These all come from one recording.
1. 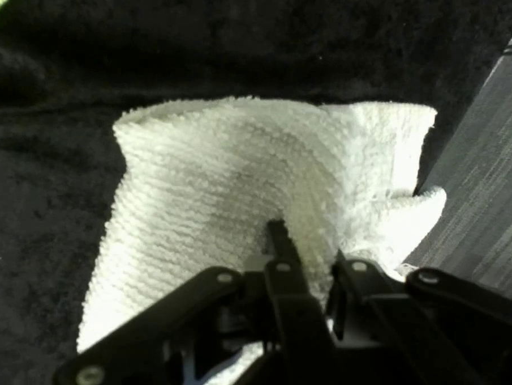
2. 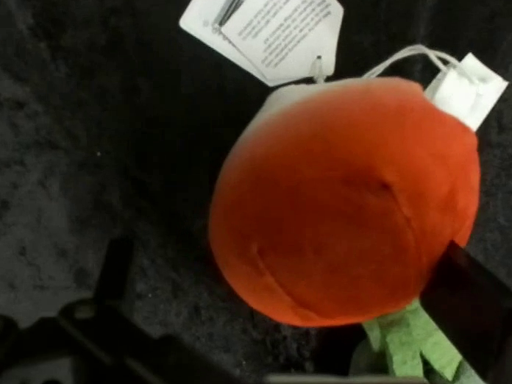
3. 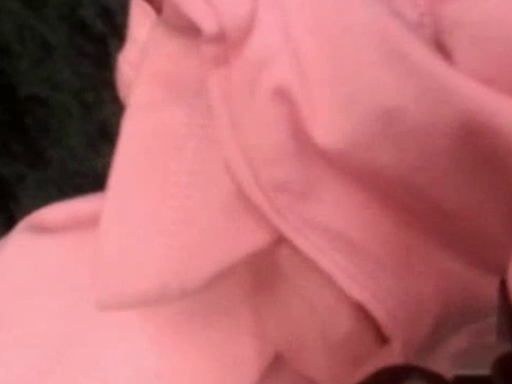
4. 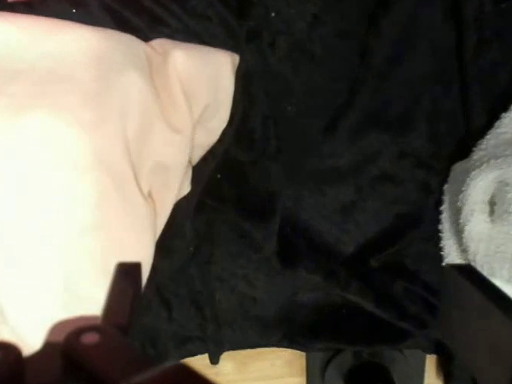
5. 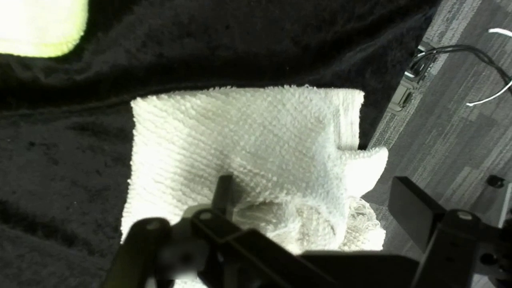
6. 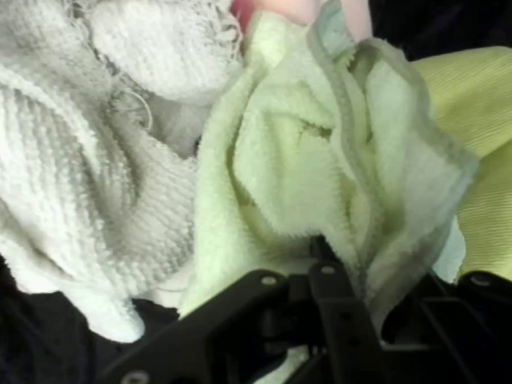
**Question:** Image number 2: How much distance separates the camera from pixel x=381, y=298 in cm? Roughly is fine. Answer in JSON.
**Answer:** {"result_cm": 14}

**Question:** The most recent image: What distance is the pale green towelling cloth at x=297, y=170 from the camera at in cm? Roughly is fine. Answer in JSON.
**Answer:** {"result_cm": 15}

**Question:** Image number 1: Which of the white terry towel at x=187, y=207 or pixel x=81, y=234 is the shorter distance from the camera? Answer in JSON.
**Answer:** {"result": "white terry towel at x=187, y=207"}

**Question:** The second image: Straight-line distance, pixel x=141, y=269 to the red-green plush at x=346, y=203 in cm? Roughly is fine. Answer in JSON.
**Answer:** {"result_cm": 10}

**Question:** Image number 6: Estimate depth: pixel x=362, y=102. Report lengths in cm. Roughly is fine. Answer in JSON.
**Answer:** {"result_cm": 15}

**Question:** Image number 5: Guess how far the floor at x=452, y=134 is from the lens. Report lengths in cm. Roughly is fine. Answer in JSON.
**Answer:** {"result_cm": 132}

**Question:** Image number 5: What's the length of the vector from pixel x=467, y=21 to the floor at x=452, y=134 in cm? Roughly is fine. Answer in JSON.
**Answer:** {"result_cm": 47}

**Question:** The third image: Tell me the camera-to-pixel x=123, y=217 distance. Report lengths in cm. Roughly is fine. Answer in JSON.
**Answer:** {"result_cm": 15}

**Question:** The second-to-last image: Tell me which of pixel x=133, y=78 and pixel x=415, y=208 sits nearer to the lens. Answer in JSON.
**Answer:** {"result": "pixel x=415, y=208"}

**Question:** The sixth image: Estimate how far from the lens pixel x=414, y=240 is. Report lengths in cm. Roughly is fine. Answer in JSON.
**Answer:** {"result_cm": 13}

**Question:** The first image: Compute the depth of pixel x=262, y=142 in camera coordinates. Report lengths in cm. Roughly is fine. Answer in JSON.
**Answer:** {"result_cm": 16}

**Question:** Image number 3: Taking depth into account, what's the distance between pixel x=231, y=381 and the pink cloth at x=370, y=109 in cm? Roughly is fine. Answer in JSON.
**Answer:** {"result_cm": 7}

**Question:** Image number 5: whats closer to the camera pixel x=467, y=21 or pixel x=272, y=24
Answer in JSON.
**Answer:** {"result": "pixel x=272, y=24"}

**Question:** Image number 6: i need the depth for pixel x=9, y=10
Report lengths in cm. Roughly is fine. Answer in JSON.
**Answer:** {"result_cm": 18}

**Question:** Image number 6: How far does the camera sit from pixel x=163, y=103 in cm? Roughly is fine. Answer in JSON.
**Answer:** {"result_cm": 21}

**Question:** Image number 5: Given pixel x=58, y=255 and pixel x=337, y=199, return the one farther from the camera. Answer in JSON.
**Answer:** {"result": "pixel x=58, y=255"}

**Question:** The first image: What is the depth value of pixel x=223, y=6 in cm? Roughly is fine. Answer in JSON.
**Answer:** {"result_cm": 16}

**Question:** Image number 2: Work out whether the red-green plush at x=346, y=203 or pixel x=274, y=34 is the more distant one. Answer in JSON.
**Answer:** {"result": "pixel x=274, y=34"}

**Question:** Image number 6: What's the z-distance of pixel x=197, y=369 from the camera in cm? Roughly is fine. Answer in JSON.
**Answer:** {"result_cm": 9}

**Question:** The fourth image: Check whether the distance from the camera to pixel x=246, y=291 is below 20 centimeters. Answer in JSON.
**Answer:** {"result": false}

